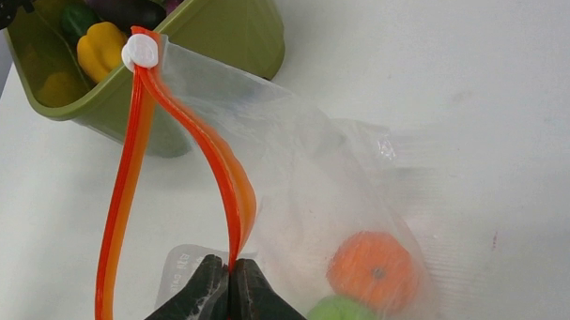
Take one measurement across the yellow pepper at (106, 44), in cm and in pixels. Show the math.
Physical span ≈ 6.9 cm
Edges: (81, 66), (121, 32)
Span in the image = √((121 - 81)² + (66 - 32)²) = 52 px
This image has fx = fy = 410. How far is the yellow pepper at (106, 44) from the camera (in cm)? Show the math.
Distance = focal length × physical span / span in the image = 410 × 6.9 / 52 = 54.4 cm
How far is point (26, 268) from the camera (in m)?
0.597
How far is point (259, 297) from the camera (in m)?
0.103
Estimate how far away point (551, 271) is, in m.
0.315
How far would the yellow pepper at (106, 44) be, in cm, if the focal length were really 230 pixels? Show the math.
Distance = focal length × physical span / span in the image = 230 × 6.9 / 52 = 30.5 cm
